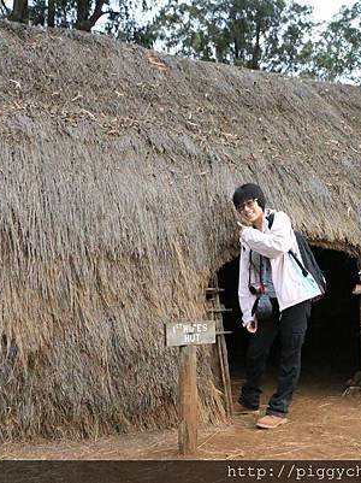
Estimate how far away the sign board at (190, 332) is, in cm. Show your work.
Endpoints: (165, 334), (216, 332)
Physical size ≈ 35.9 cm
Size in the image = √((216 − 165)² + (334 − 332)²) = 51 px
Focal length ≈ 570 px
Distance = focal length × physical size ÷ size in the image = 570 × 35.9 ÷ 51 = 401.2 cm
